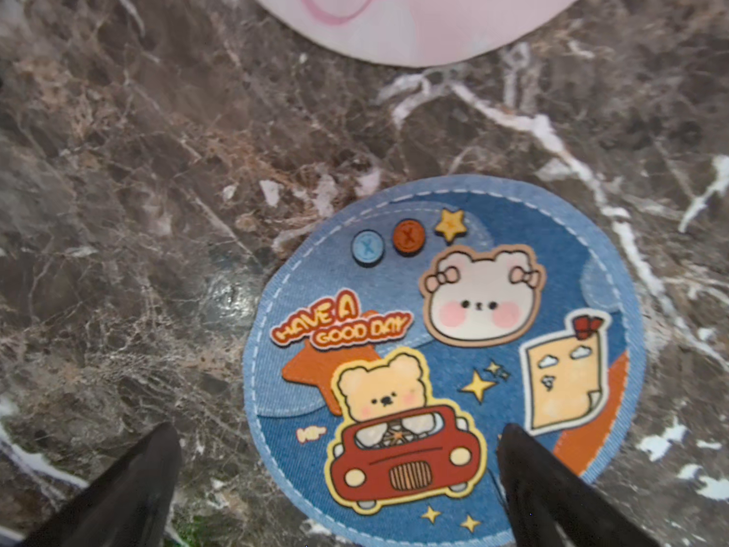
The lateral and vertical move bringing the gripper in line with the pink coaster seen at (410,15) is 26mm to the right and 107mm up.
To be in line with the blue-rimmed coaster seen at (449,317), the fingertips should slide 48mm to the right.
Relative to the camera, the pink coaster seen at (410,15) sits at a depth of 118mm.
In the pointing direction, the distance still to close between the jaws and the blue-rimmed coaster seen at (449,317) is 55mm.
